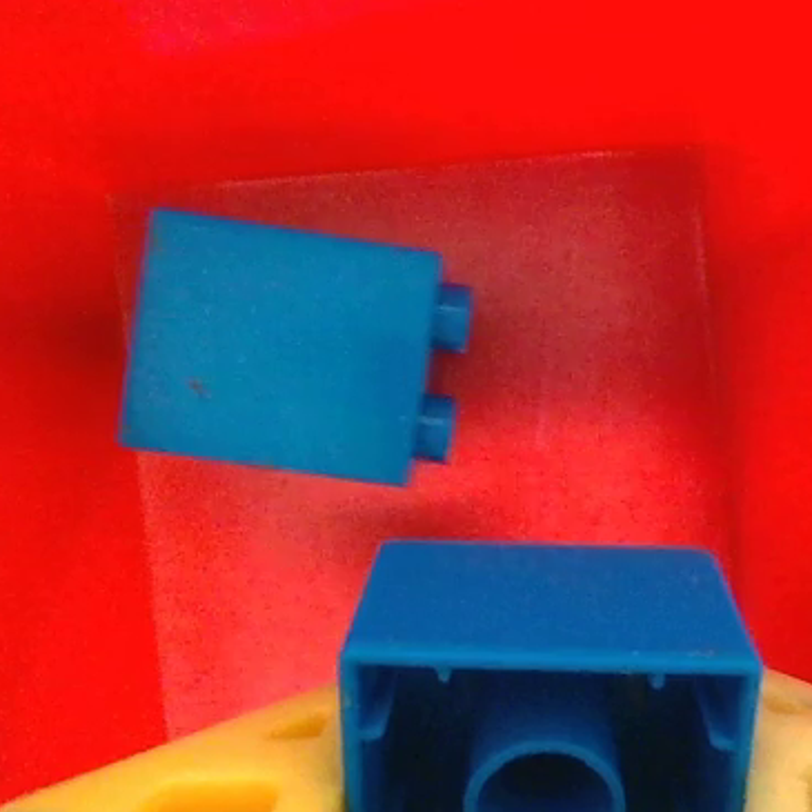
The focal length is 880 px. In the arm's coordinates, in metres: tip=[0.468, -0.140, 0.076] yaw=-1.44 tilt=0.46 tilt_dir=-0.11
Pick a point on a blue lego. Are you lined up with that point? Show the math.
Blue lego: pixel (552, 699)
Where the gripper would land: (549, 715)
Gap right in the picture ≈ -0.001 m
Gap up in the picture ≈ 0.008 m
Picture right, in the arm's axes = (cos(yaw), sin(yaw)) = (cos(-1.44), sin(-1.44)) = (0.130, -0.991)
Picture up, in the arm's axes = (-sin(yaw), cos(yaw)) = (0.991, 0.130)
Move = gap right × picture right + gap up × picture up = -0.001 × (0.130, -0.991) + 0.008 × (0.991, 0.130) = (0.008, 0.002) m
New position = tip + move = (0.468, -0.140) + (0.008, 0.002) = (0.476, -0.138) m
Length of the move = √(0.008² + 0.002²) = 0.008 m
Lined up (within 0.02 m)? 0.008 < 0.02, so yes
